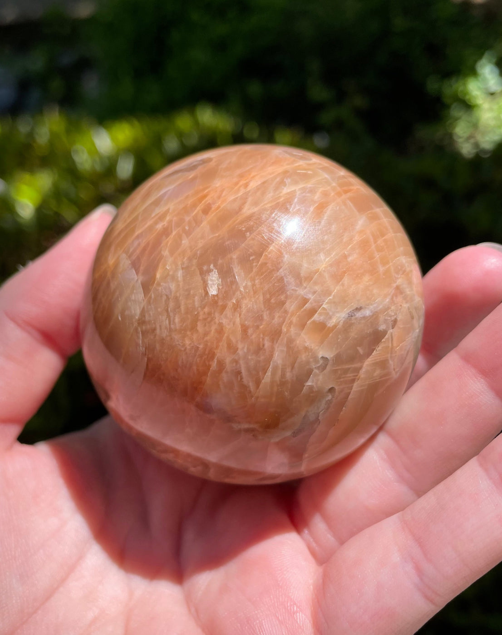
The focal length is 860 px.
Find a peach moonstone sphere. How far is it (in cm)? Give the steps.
Position in the image: (252, 313)
Endpoints: (122, 424), (384, 204)
Size in pixels = √((384 - 122)² + (424 - 204)²) = 342 px
True size ≈ 6.3 cm
Distance = focal length · true size / size in pixels = 860 · 6.3 / 342 = 15.8 cm
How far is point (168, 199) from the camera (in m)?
0.166
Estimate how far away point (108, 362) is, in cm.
16.4
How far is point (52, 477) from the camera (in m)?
0.186
